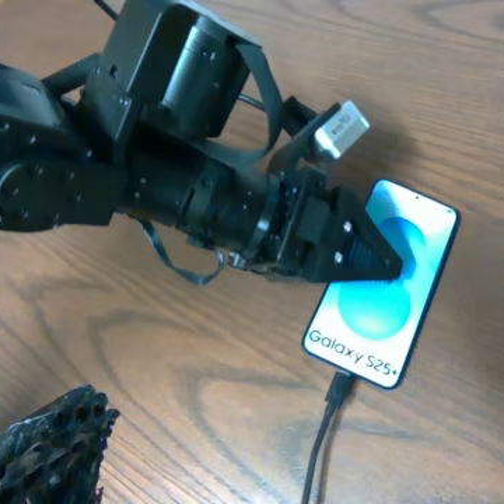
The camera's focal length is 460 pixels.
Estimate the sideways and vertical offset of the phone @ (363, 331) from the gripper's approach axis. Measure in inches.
1.3 inches to the right / 5.0 inches down
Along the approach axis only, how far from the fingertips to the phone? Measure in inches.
~8.5 inches
